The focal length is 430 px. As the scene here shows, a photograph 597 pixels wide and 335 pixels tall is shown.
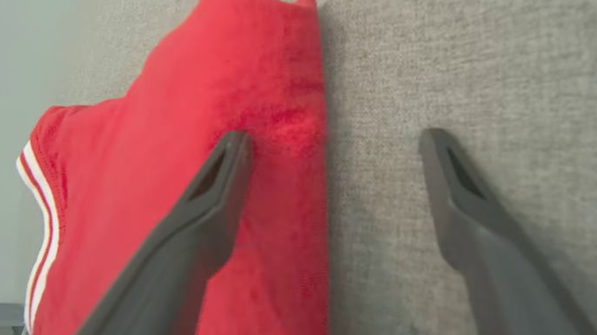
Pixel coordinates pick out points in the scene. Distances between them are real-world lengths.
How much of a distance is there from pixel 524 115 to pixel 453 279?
36mm

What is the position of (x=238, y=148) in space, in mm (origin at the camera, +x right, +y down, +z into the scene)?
(-13, -4, 98)

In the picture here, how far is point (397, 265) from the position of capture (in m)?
0.101

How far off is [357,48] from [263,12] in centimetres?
2.7

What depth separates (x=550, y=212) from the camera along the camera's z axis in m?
0.077

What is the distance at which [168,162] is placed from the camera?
0.116 m

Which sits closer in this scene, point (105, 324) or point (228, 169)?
point (105, 324)

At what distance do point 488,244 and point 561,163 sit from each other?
0.020m

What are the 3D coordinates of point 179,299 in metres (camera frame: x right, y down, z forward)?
(-0.018, 0.020, 0.071)

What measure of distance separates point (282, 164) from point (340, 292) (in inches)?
1.41

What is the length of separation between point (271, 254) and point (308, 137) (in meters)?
0.029

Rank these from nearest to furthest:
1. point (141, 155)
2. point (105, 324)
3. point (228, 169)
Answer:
1. point (105, 324)
2. point (228, 169)
3. point (141, 155)

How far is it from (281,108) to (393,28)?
35 millimetres

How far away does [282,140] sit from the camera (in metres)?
0.108

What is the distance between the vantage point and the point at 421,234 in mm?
97

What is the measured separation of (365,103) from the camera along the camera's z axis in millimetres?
111

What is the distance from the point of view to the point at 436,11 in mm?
97

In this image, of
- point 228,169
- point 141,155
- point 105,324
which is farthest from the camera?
point 141,155

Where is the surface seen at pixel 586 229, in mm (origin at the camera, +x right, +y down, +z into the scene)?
(49, 11, 73)

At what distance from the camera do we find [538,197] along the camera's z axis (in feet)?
0.258

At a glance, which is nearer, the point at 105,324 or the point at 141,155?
the point at 105,324

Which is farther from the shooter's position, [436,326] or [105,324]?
[436,326]

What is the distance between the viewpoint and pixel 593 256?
0.237ft
